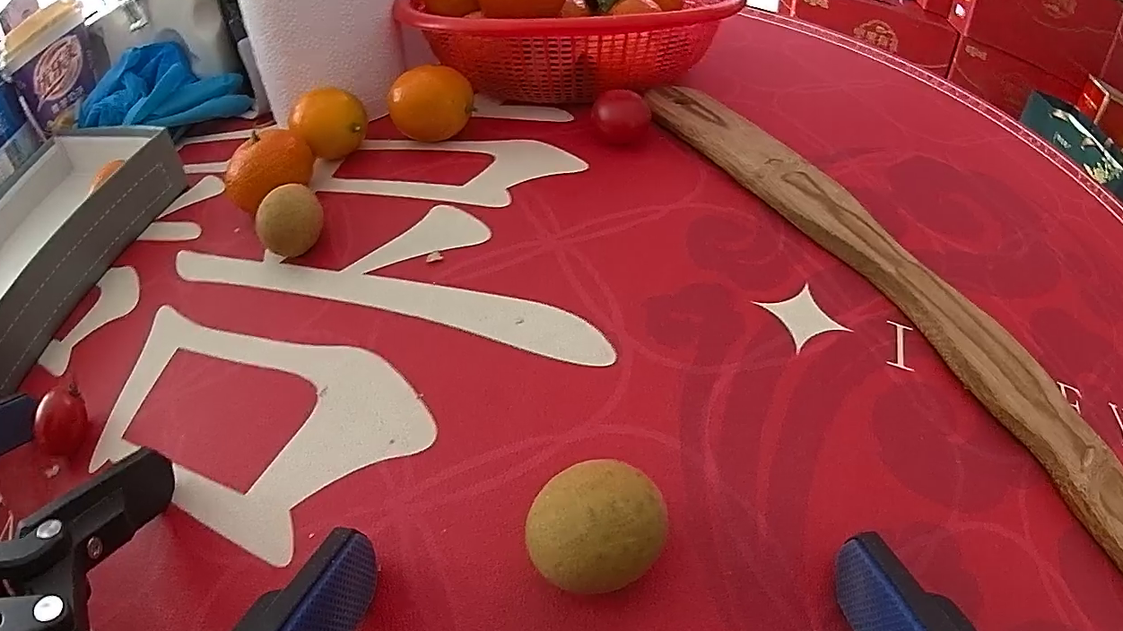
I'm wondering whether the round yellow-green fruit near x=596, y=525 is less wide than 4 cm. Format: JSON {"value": true}
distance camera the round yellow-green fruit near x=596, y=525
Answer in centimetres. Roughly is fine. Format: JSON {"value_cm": 10}
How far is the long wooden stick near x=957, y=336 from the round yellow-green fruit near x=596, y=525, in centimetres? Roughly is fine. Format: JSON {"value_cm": 12}
